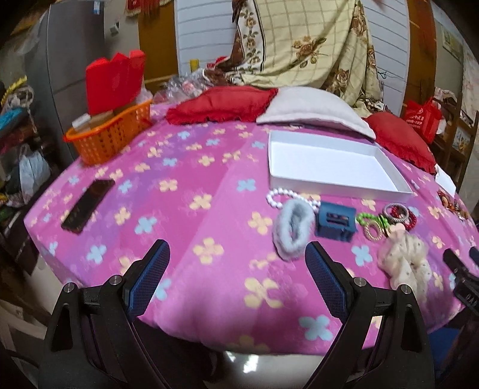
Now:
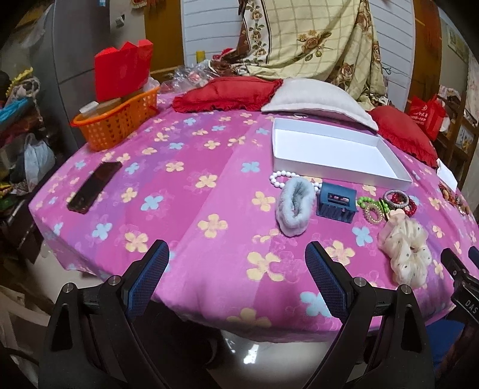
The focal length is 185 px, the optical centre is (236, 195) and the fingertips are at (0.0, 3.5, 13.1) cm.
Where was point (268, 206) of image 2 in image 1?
[265, 228]
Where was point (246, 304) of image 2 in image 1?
[245, 331]
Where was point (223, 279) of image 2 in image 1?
[221, 306]
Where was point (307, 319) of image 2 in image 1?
[305, 343]
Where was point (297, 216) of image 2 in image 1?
[295, 242]
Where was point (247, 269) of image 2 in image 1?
[244, 296]
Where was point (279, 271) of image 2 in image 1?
[277, 297]
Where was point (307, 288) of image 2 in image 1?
[305, 313]
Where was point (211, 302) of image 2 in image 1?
[209, 329]
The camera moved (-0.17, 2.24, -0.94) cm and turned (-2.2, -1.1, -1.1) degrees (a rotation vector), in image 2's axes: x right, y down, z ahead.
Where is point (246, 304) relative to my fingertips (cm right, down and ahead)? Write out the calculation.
In image 1: (245, 331)
Lens distortion: too large to triangulate
Depth by eye ≈ 17.4 cm
Right of the camera ≈ 1.1 cm
Down from the camera ≈ 11.7 cm
Offset = (right, down, depth) - fingertips = (1.1, 11.7, 17.4) - (0.0, 3.5, 13.1) = (1.1, 8.2, 4.3) cm
Is that point where the fingertips would close? no
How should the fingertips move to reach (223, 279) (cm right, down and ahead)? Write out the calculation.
In image 1: (221, 306)
Lens distortion: too large to triangulate
Depth by eye ≈ 19.6 cm
Right of the camera ≈ -1.5 cm
Down from the camera ≈ 9.6 cm
Offset = (right, down, depth) - fingertips = (-1.5, 9.6, 19.6) - (0.0, 3.5, 13.1) = (-1.5, 6.1, 6.5) cm
Is that point where the fingertips would close? no
